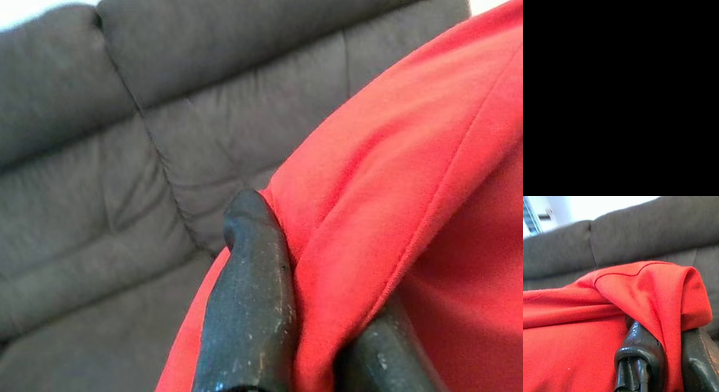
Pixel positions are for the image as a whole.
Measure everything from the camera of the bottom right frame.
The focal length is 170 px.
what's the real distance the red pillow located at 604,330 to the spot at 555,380 3.4 cm
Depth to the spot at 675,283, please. 6.1 cm
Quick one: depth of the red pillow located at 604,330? 9.8 cm
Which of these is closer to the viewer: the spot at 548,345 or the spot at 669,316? The spot at 669,316
